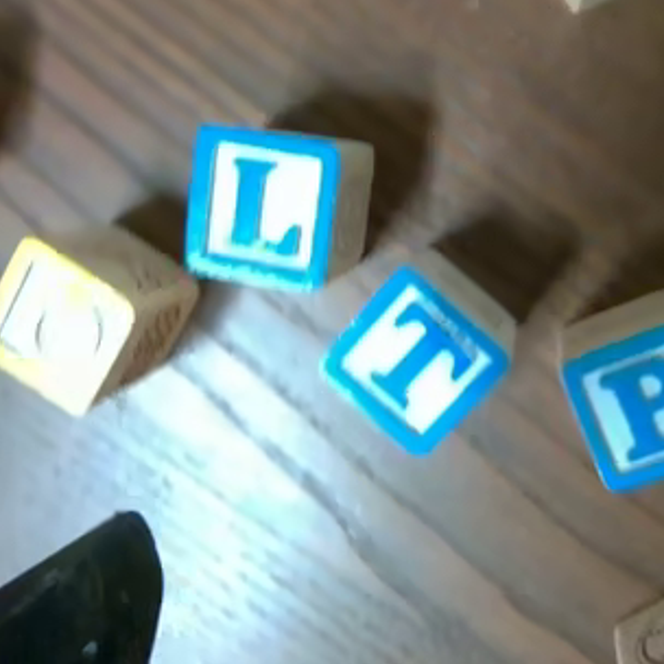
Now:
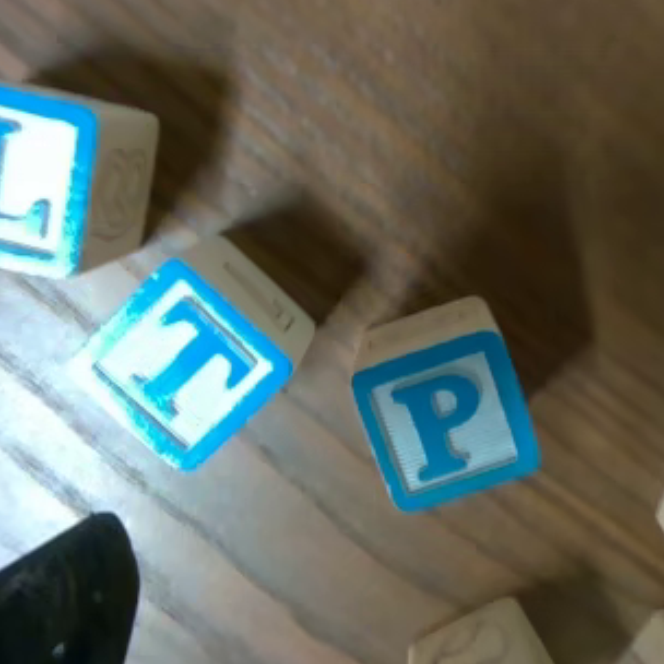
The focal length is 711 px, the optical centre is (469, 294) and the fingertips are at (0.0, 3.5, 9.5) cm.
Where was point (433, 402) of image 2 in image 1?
[639, 387]
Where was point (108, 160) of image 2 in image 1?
[343, 187]
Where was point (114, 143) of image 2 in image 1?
[348, 172]
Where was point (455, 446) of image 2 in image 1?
[661, 428]
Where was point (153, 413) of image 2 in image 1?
[389, 405]
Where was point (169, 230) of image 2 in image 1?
[384, 245]
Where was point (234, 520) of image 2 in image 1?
[451, 506]
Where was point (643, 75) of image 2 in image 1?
out of view
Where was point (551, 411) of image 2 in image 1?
out of view
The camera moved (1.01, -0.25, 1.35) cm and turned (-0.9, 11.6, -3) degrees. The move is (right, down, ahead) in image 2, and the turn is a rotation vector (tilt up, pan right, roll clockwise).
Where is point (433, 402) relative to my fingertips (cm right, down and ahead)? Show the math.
Match in image 1: (639, 387)
Lens distortion: small
Without the rotation = (639, 387) rotated by (0.9, -11.6, 3) degrees = (487, 378)
Parallax in x = 487 - 433 = 54 px
Pixels from centre = 487 - 469 = 18 px
Depth = (focal length × move right - pixels from centre × move ahead) / parallax = (711 × 1.01 - 18 × 1.35) / 54 = (718.11 - 24.3) / 54 = 693.81 / 54 = 12.8 cm
Right of the camera = (x - centre x) × depth / focal length = (433 - 469) × 12.8 / 711 = -0.6 cm
Down from the camera = (y - centre y) × depth / focal length = (402 - 294) × 12.8 / 711 = 1.9 cm
Offset = (right, down, depth) - fingertips = (-0.6, 1.9, 12.8) - (0.0, 3.5, 9.5) = (-0.6, -1.6, 3.3) cm
Is that point where the fingertips would close? no
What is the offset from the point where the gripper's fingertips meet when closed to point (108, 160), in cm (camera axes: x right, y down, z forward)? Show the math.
Match in image 1: (343, 187)
Lens distortion: small
Without the rotation = (343, 187) rotated by (0.9, -11.6, 3) degrees = (193, 158)
Parallax in x = 193 - 108 = 85 px
Pixels from centre = 193 - 469 = -276 px
Depth = (focal length × move right - pixels from centre × move ahead) / parallax = (711 × 1.01 - (-276) × 1.35) / 85 = (718.11 - (-372.6)) / 85 = 1090.71 / 85 = 12.8 cm
Right of the camera = (x - centre x) × depth / focal length = (108 - 469) × 12.8 / 711 = -6.5 cm
Down from the camera = (y - centre y) × depth / focal length = (160 - 294) × 12.8 / 711 = -2.4 cm
Offset = (right, down, depth) - fingertips = (-6.5, -2.4, 12.8) - (0.0, 3.5, 9.5) = (-6.5, -5.9, 3.3) cm
Is that point where the fingertips would close? no
